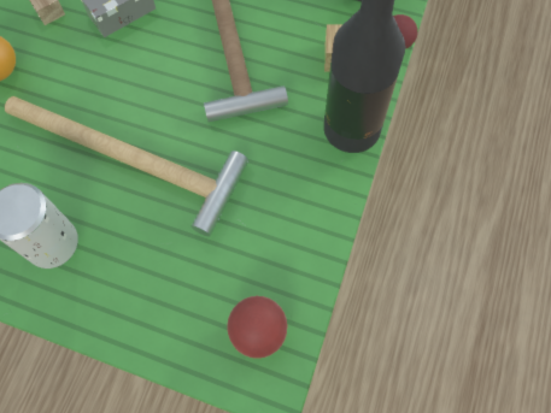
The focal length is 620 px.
What's the camera's distance to the ball at (257,326)? Answer in m.
0.664 m.
checking depth order, the bottle at (365,64) or pixel (65,237) nearer the camera?
The bottle at (365,64).
the camera and pixel (291,23) more than 1.5 m apart? (Y/N)
N.
What's the range from the camera to pixel (443,328)? Answer in m.
1.564 m.
Pixel (508,254) closer than pixel (297,149)? (Y/N)
N.
Please verify whether the lens is less than 0.97 m from pixel (63,342). (Y/N)
Y.
Checking: how far is pixel (527,295) from my camera right now? Answer in m.
1.590 m.
how far apart pixel (443,328) and pixel (65,237)
Answer in m.
1.098 m.
